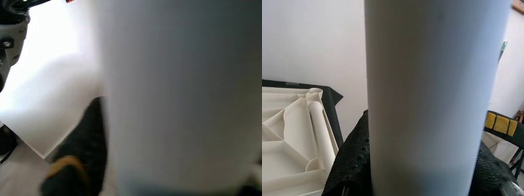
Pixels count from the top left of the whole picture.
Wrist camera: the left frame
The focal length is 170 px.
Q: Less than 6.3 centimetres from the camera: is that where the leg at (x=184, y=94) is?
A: Yes
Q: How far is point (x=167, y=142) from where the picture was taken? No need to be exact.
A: 5 centimetres
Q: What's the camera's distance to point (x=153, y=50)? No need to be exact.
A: 4 centimetres
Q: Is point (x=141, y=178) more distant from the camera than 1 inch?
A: Yes
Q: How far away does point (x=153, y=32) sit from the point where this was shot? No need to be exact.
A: 4 centimetres
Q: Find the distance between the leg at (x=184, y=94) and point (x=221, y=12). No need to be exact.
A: 2 centimetres
